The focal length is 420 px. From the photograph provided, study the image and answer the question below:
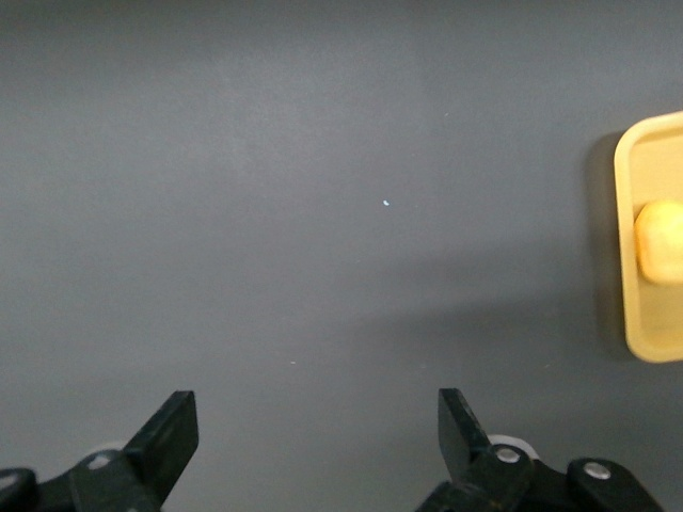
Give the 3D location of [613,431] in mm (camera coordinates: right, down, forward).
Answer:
(329, 210, 503)

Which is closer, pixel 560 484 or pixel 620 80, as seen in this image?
pixel 560 484

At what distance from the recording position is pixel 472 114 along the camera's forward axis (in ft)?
1.459

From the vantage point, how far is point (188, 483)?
55.8 cm

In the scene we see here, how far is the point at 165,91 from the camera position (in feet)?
1.514

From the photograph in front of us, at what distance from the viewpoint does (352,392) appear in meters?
0.516

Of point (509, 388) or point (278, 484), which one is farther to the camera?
point (278, 484)

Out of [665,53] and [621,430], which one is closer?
[665,53]

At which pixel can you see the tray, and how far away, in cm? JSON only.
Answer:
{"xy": [631, 321], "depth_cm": 44.7}

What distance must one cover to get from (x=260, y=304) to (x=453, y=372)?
0.813 feet

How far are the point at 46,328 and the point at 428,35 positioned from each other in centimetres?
58.0

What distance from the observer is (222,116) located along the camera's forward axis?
46.3cm

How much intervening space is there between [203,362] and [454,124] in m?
0.413

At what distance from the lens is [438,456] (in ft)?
1.721

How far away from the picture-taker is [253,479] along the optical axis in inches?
21.64

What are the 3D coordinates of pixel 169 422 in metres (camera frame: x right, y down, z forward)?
(-0.055, 0.050, 0.128)

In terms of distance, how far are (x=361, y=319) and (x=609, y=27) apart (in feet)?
1.334

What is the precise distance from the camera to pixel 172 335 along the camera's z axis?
518 mm
